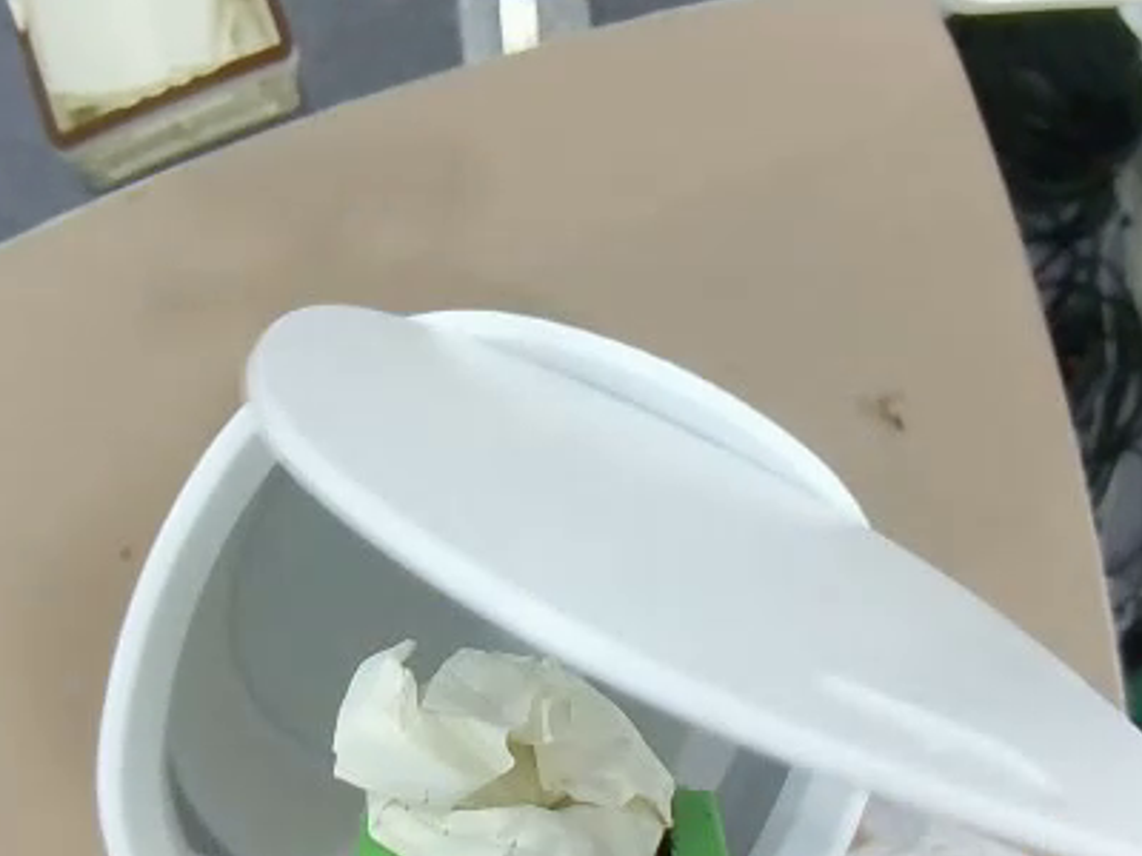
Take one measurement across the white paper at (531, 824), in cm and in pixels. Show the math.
Physical size ≈ 3.7 cm
Edge pixels: (369, 806), (659, 839)
Size in the image = sqrt((659 - 369)^2 + (839 - 806)^2) = 292 px
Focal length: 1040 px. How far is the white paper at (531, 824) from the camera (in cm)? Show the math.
Distance from the camera = focal length * physical size / size in the image = 1040 * 3.7 / 292 = 13.2 cm
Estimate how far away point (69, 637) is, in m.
0.278
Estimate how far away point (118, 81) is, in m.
0.873
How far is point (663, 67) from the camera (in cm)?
29.1
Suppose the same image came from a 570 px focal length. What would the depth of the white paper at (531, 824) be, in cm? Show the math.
Distance from the camera = focal length * physical size / size in the image = 570 * 3.7 / 292 = 7.2 cm
